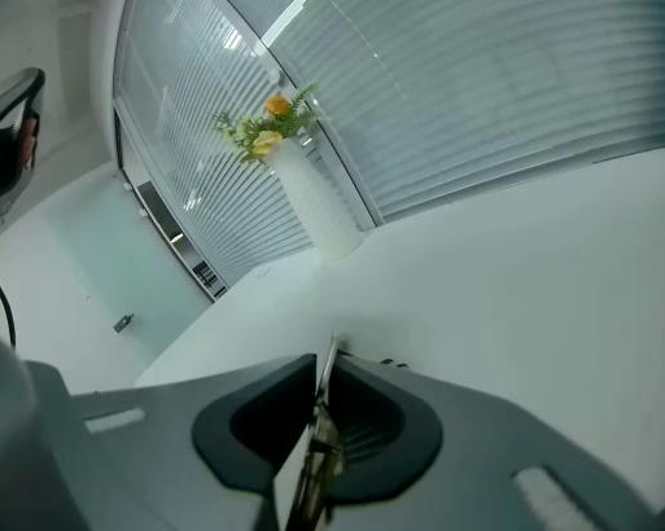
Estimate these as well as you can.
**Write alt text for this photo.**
A gripper's view of a white surface with a vase of flowers beside windows covered by blinds.

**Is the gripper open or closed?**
Mostly closed, on a thin object

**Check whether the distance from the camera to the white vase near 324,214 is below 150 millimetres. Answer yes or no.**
no

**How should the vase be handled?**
Grip its body gently and keep it upright so it doesn't tip or crush the flowers.

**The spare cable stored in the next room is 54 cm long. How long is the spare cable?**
The spare cable is 54 cm long.

